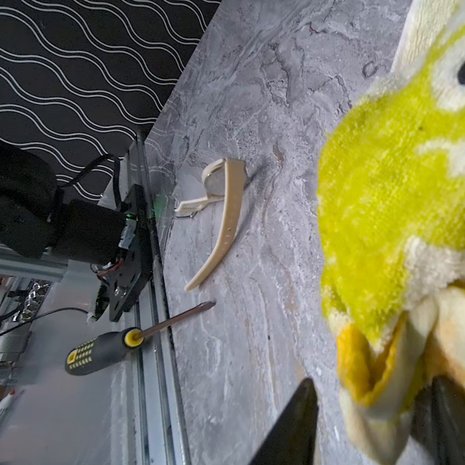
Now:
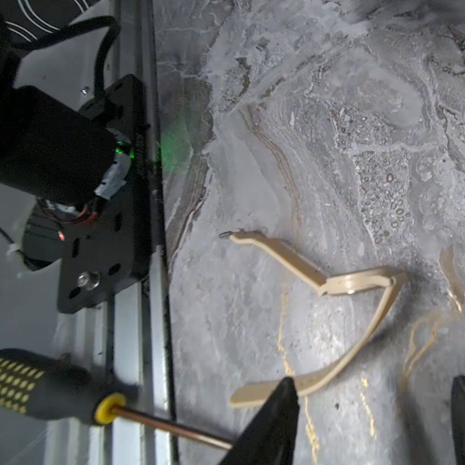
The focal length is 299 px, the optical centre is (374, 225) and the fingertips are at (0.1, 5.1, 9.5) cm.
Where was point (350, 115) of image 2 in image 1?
[232, 120]
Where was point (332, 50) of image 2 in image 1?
[222, 97]
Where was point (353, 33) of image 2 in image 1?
[230, 81]
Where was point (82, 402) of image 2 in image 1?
[117, 340]
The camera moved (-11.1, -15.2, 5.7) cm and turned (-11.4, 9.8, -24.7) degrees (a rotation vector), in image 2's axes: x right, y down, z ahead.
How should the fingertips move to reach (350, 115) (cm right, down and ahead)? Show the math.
Match in image 1: (232, 120)
Lens distortion: small
With the camera's turn undone = (232, 120) rotated by (11.4, -9.8, 24.7) degrees = (229, -42)
Parallax in y = -42 - 115 = -157 px
Pixels from centre = -42 - 225 = -267 px
Depth = (focal length * move down - pixels from centre * move ahead) / parallax = (299 * (-15.2) - (-267) * 5.7) / (-157) = (-4544.8 - (-1521.9)) / (-157) = -3022.9 / (-157) = 19.3 cm
Right of the camera ~ -1.6 cm
Down from the camera ~ -6.6 cm
From the fingertips = (right, down, depth) - fingertips = (-1.6, -6.6, 19.3) - (0.1, 5.1, 9.5) = (-1.7, -11.7, 9.8) cm
Between the fingers? no
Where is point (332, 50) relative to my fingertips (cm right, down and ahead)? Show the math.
Match in image 1: (222, 97)
Lens distortion: small
With the camera's turn undone = (222, 97) rotated by (11.4, -9.8, 24.7) degrees = (226, -79)
Parallax in y = -79 - 50 = -129 px
Pixels from centre = -79 - 225 = -304 px
Depth = (focal length * move down - pixels from centre * move ahead) / parallax = (299 * (-15.2) - (-304) * 5.7) / (-129) = (-4544.8 - (-1732.8)) / (-129) = -2812 / (-129) = 21.8 cm
Right of the camera ~ -3.1 cm
Down from the camera ~ -12.0 cm
From the fingertips = (right, down, depth) - fingertips = (-3.1, -12.0, 21.8) - (0.1, 5.1, 9.5) = (-3.2, -17.1, 12.3) cm
Between the fingers? no
